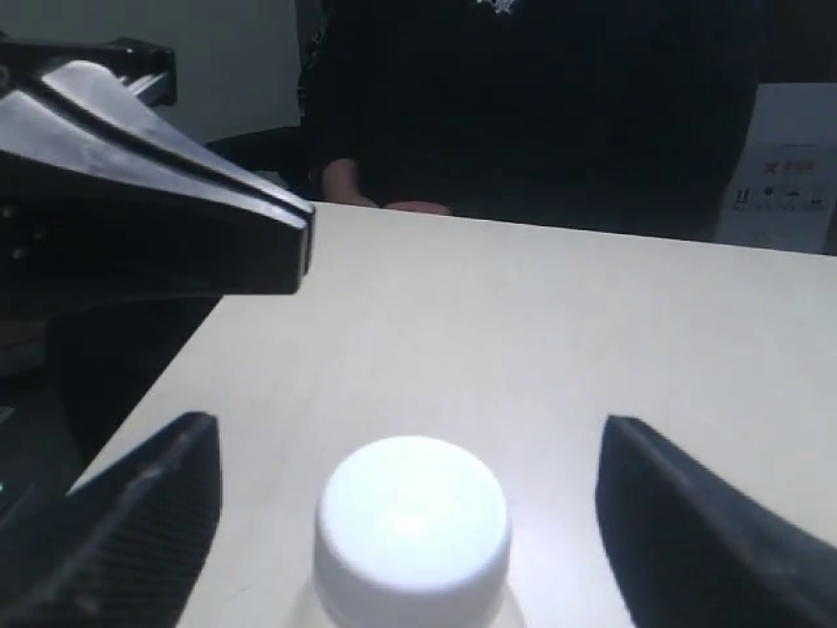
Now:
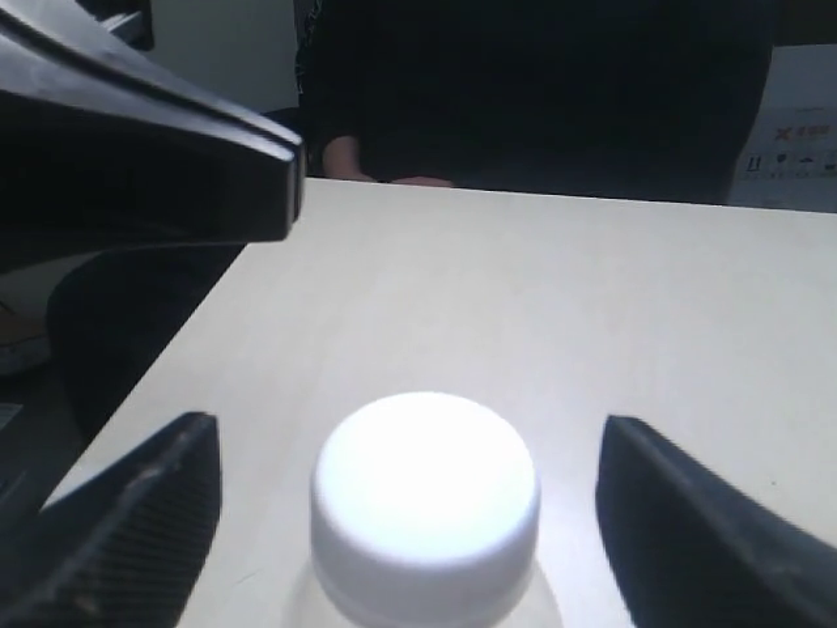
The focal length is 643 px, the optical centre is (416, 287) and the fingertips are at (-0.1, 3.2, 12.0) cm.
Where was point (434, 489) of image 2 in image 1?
[423, 524]
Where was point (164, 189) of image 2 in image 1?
[191, 250]
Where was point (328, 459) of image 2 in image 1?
[332, 497]
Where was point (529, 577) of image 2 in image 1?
[500, 601]
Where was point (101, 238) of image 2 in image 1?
[125, 287]
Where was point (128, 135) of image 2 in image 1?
[164, 205]
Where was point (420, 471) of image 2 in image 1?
[411, 508]
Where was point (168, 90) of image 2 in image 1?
[200, 164]
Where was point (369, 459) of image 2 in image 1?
[367, 497]
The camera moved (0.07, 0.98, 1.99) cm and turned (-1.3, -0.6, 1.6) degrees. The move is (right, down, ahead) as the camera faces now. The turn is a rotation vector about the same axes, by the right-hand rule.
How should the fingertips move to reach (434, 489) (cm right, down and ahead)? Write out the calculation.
In image 1: (423, 524)
Lens distortion: small
With the camera's turn undone = (423, 524) rotated by (1.3, 0.6, -1.6) degrees = (436, 507)
Shift in y = 507 - 489 = 18 px
Pixels from centre = 507 - 287 = 220 px
Depth = (focal length * move down - pixels from centre * move ahead) / shift = (643 * 0.98 - 220 * 1.99) / 18 = (630.14 - 437.8) / 18 = 192.34 / 18 = 10.7 cm
Right of the camera = (x - centre x) * depth / focal length = (434 - 416) * 10.7 / 643 = 0.3 cm
Down from the camera = (y - centre y) * depth / focal length = (489 - 287) * 10.7 / 643 = 3.4 cm
Offset = (right, down, depth) - fingertips = (0.3, 3.4, 10.7) - (-0.1, 3.2, 12.0) = (0.4, 0.2, -1.3) cm
Between the fingers? yes
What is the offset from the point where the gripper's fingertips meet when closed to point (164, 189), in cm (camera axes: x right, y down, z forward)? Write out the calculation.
In image 1: (191, 250)
Lens distortion: small
With the camera's turn undone = (191, 250) rotated by (1.3, 0.6, -1.6) degrees = (197, 242)
Shift in y = 242 - 189 = 53 px
Pixels from centre = 242 - 287 = -45 px
Depth = (focal length * move down - pixels from centre * move ahead) / shift = (643 * 0.98 - (-45) * 1.99) / 53 = (630.14 - (-89.55)) / 53 = 719.69 / 53 = 13.6 cm
Right of the camera = (x - centre x) * depth / focal length = (164 - 416) * 13.6 / 643 = -5.3 cm
Down from the camera = (y - centre y) * depth / focal length = (189 - 287) * 13.6 / 643 = -2.1 cm
Offset = (right, down, depth) - fingertips = (-5.3, -2.1, 13.6) - (-0.1, 3.2, 12.0) = (-5.2, -5.3, 1.6) cm
Between the fingers? no
